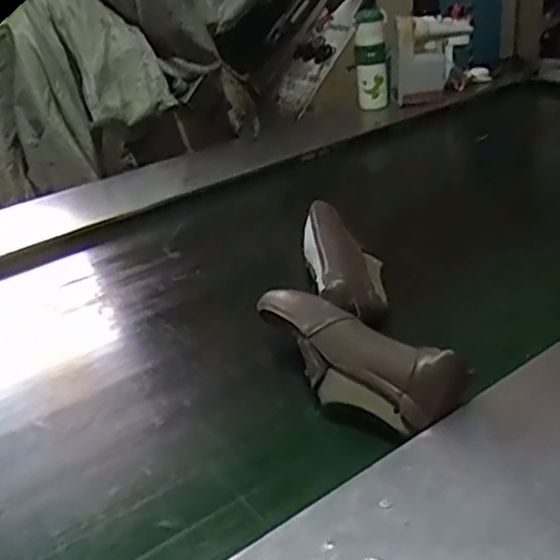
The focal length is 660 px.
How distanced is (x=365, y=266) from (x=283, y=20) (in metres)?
1.204

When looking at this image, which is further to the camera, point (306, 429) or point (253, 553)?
point (306, 429)

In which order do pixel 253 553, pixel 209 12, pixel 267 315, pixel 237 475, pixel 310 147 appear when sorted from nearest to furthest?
pixel 253 553, pixel 237 475, pixel 267 315, pixel 310 147, pixel 209 12

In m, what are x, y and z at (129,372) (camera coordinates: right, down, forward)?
(-0.186, 0.115, 0.829)

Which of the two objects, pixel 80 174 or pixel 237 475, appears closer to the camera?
pixel 237 475

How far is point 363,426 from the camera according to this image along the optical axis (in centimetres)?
66.0

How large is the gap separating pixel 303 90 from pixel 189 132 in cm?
31.1

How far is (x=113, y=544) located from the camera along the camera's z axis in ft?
1.904

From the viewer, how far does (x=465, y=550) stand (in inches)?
20.04

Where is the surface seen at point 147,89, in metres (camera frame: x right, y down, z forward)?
(-0.316, -0.454, 1.603)

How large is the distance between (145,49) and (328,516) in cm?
134.6

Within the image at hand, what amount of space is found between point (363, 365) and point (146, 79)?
3.820 feet

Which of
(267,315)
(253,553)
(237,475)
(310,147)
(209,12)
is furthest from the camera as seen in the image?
(209,12)

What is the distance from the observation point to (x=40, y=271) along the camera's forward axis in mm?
1037

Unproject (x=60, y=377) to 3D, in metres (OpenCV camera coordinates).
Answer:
(-0.272, 0.121, 0.835)

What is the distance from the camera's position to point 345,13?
1727 millimetres

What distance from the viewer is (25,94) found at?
165.7cm

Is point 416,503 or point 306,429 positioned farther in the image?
point 306,429

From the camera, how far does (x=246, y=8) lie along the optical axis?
1755 millimetres

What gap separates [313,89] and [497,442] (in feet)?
4.067

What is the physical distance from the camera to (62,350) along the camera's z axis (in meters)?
0.888

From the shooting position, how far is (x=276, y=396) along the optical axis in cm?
73.2

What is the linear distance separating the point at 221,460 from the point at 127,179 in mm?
1027
